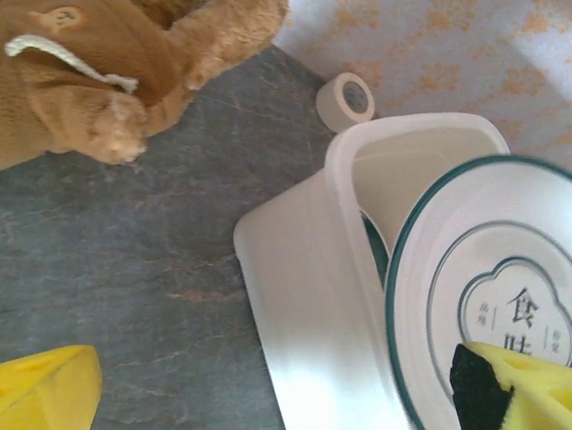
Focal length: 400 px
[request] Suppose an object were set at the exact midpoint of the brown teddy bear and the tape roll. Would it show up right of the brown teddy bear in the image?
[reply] Yes.
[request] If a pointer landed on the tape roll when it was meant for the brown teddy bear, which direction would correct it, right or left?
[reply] Left.
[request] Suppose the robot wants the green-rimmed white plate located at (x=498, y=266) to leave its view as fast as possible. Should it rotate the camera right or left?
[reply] Left.
